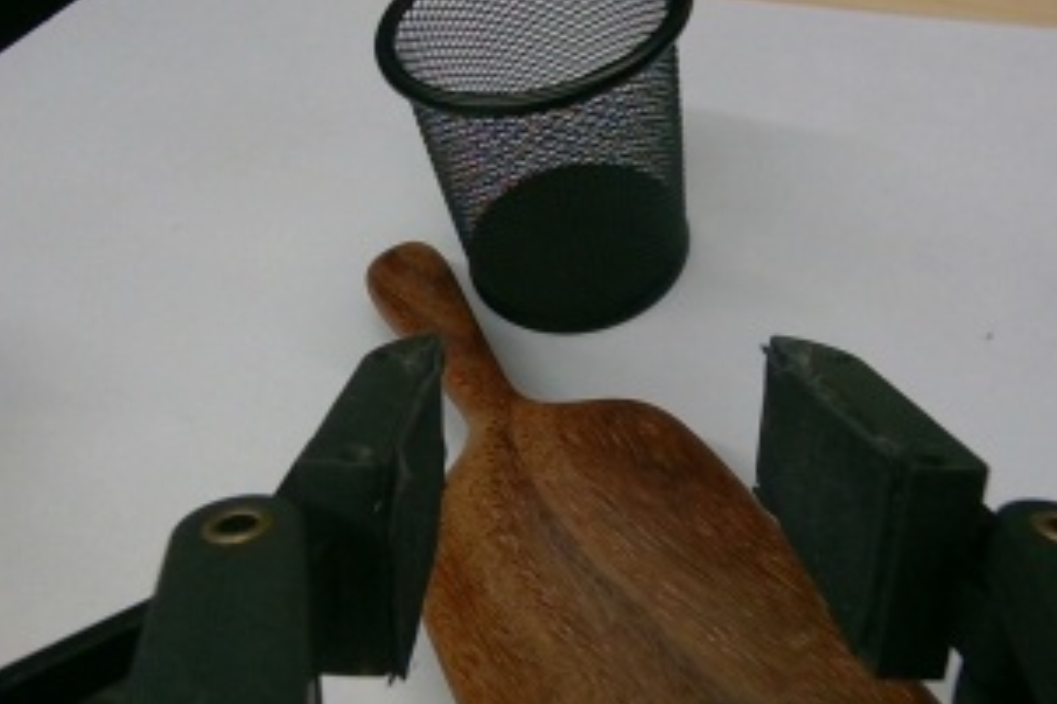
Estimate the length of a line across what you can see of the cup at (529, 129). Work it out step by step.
Physical size ≈ 7.6 cm
Edge pixels: (421, 129), (680, 129)
Size in pixels = 680 - 421 = 259 px
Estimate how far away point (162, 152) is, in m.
0.379
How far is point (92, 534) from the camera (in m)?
0.250
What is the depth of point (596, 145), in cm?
20.7
